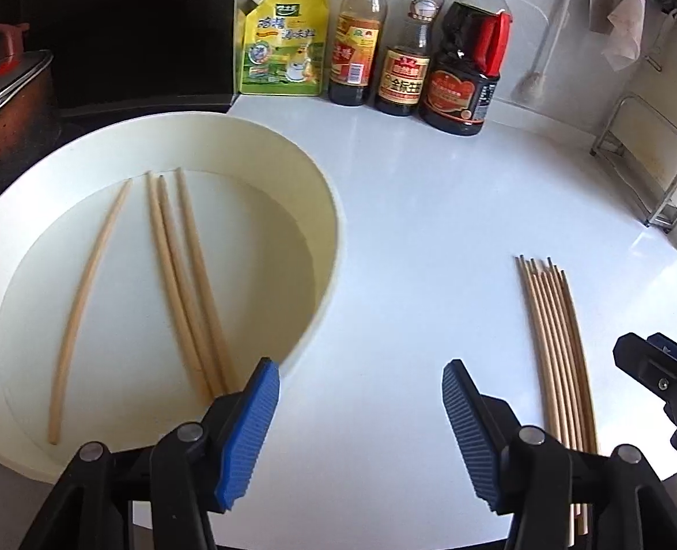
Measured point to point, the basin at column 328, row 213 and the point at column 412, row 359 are 0.114 m apart.
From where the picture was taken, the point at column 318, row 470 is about 0.181 m away.
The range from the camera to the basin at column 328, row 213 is 0.214 m.
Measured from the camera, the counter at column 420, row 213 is 0.336 m away.
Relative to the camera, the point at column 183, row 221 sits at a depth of 0.258 m.
